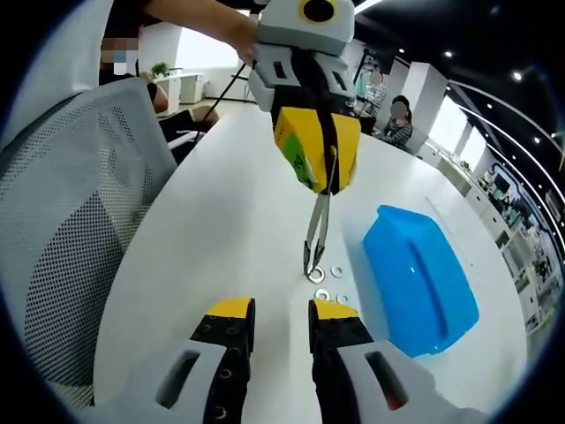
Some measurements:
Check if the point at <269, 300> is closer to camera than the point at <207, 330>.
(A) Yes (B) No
B
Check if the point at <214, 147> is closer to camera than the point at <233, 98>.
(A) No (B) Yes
B
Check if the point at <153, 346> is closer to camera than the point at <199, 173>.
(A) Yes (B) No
A
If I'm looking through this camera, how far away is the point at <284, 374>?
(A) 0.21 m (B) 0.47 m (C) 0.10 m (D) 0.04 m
C
